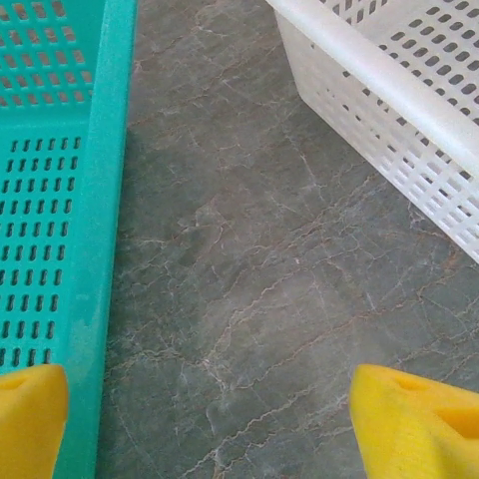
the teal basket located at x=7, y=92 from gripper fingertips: 239mm
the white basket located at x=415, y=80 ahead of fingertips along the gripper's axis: 71mm
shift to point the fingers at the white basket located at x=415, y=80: right 69mm / up 63mm
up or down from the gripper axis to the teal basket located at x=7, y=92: up
